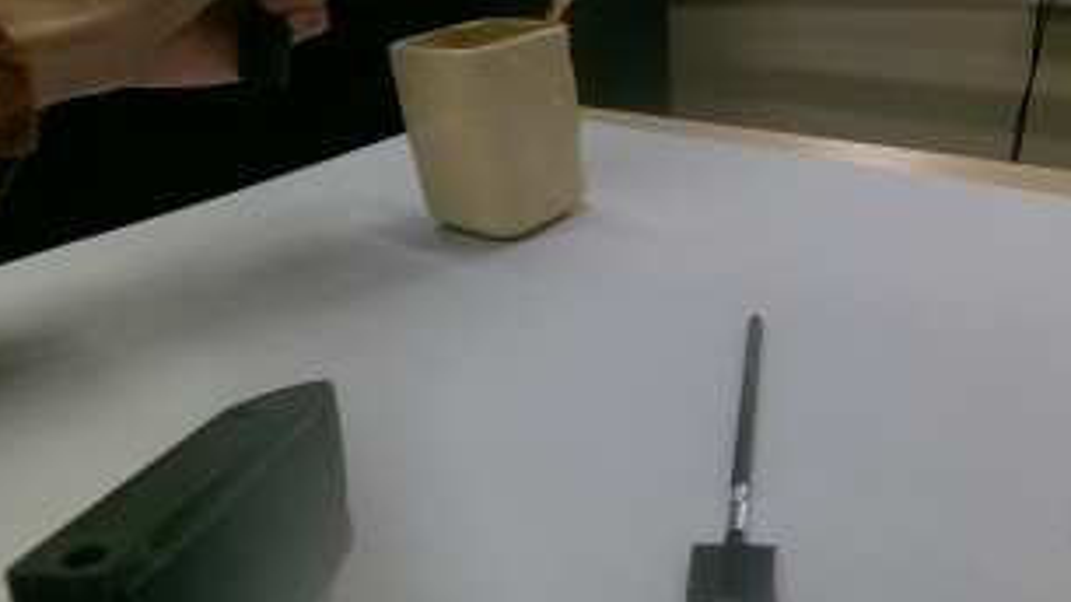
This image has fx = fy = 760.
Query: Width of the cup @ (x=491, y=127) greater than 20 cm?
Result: No.
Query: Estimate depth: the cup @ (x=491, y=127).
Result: 40.9 cm.
